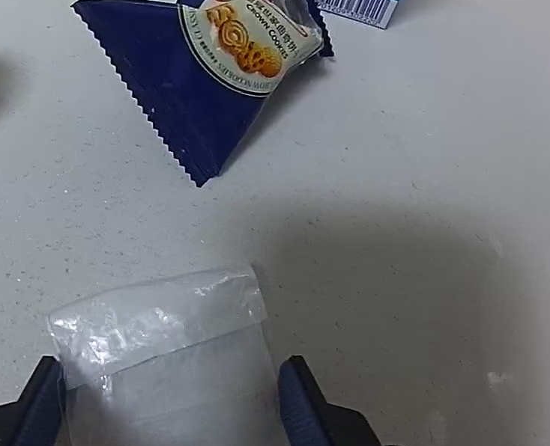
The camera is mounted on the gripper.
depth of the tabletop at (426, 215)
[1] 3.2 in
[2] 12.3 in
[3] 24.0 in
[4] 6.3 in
[4]

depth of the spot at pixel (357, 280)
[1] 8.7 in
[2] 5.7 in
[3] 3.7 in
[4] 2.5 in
[2]

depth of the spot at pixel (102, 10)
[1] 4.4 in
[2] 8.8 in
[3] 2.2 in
[1]

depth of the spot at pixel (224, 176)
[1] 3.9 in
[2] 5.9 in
[2]

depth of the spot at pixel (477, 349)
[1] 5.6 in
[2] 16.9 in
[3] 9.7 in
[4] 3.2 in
[1]

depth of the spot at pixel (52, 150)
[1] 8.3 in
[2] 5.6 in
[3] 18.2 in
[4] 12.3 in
[2]

